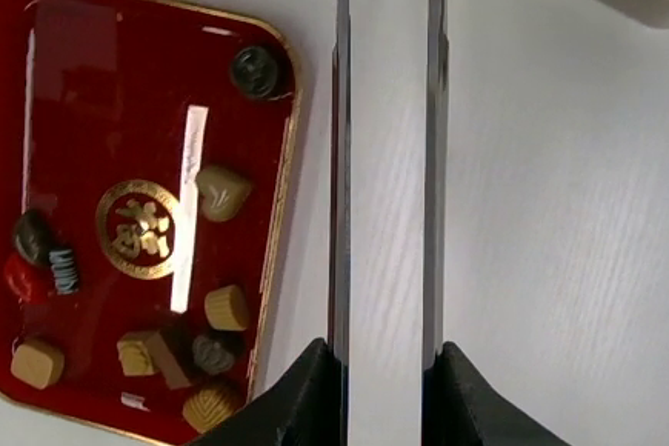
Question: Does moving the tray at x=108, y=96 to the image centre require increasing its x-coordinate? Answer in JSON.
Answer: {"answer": "yes"}

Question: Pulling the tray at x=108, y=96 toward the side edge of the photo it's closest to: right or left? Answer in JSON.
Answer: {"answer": "left"}

